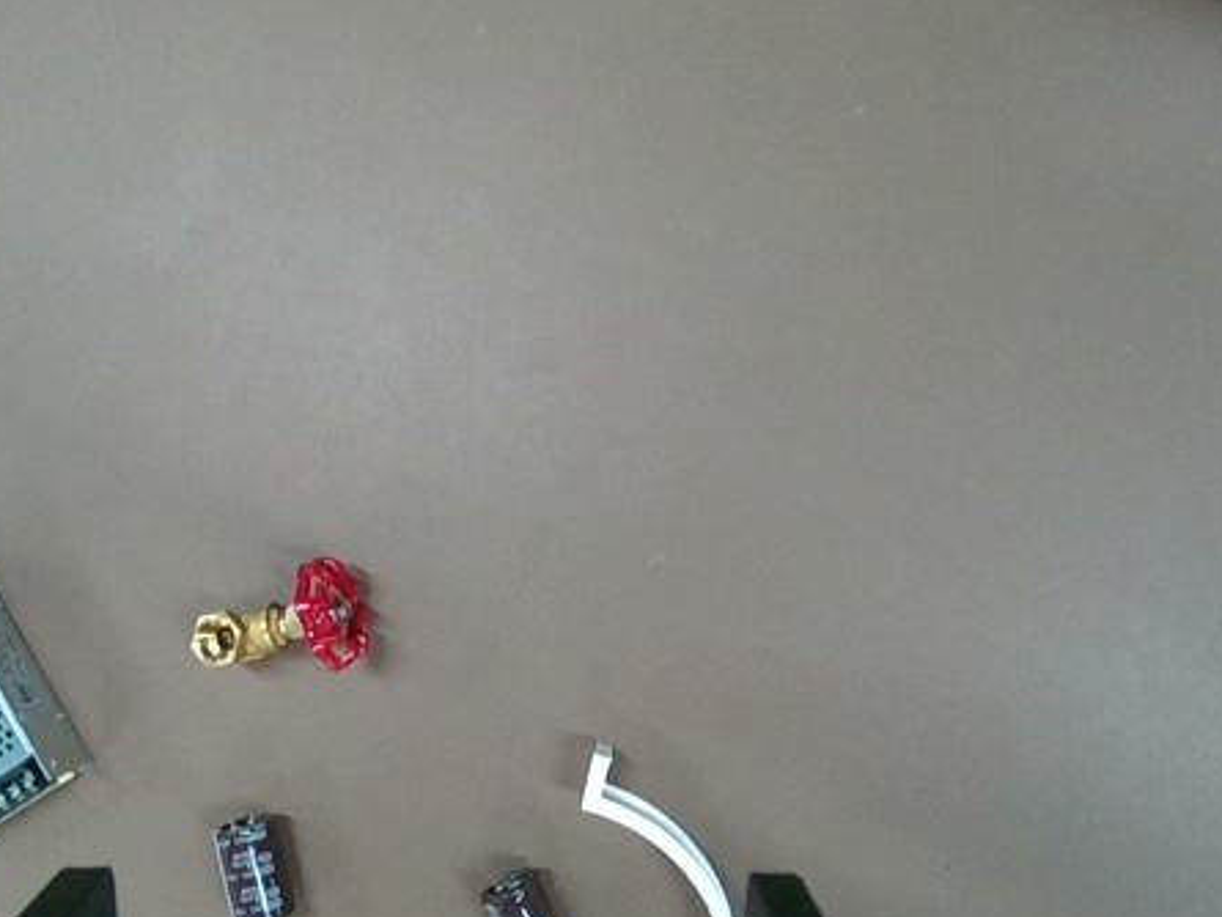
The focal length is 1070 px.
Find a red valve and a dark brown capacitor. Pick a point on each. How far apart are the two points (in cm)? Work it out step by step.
Red valve: pixel (333, 610), depth ≈ 46.7 cm
Dark brown capacitor: pixel (517, 901), depth ≈ 47.2 cm
Gap in the image plane ≈ 15.3 cm
Depth gap = 47.2 - 46.7 = 0.5 cm
Straight-line distance = √(gap in the image plane² + depth gap²) = √(15.3² + 0.5²) = 15.3 cm
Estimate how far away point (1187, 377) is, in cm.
44.9
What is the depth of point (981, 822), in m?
0.465
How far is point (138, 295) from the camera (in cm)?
52.2
